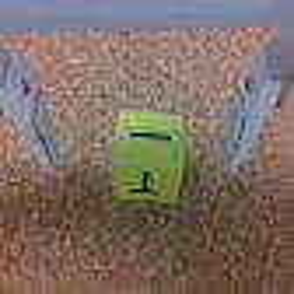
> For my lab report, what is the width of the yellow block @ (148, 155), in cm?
Around 3.3 cm.
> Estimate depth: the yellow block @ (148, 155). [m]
Around 0.173 m.
